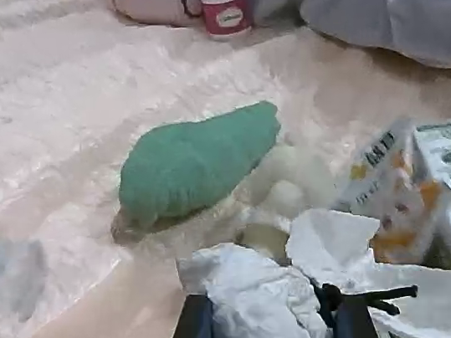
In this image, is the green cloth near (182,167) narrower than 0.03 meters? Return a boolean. false
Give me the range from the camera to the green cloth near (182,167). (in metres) 0.322 meters
